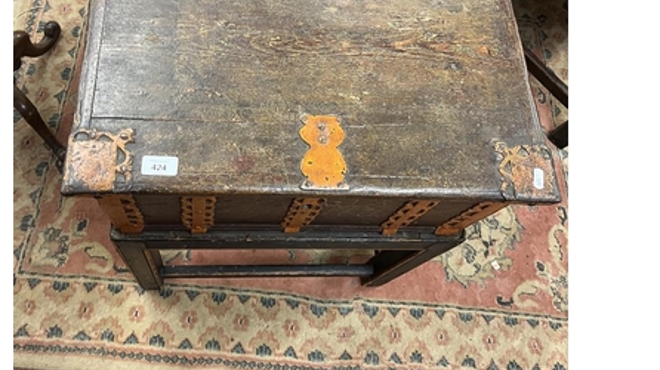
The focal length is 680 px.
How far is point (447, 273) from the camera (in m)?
1.470
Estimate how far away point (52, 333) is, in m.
1.316
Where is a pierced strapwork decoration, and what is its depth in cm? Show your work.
Position in the image: (323, 153)
Endpoints: (320, 116), (326, 187)
Size in pixels = sqrt((326 - 320)^2 + (187 - 116)^2) = 71 px
Physical size: about 9.9 cm
Depth = focal length * physical size / size in pixels = 680 * 9.9 / 71 = 94.8 cm
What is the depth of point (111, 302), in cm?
135.7
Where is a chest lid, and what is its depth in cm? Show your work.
Position in the image: (299, 39)
Endpoints: (91, 8), (526, 74)
Size in pixels = sqrt((526 - 91)^2 + (74 - 8)^2) = 440 px
Physical size: about 65.8 cm
Depth = focal length * physical size / size in pixels = 680 * 65.8 / 440 = 101.7 cm
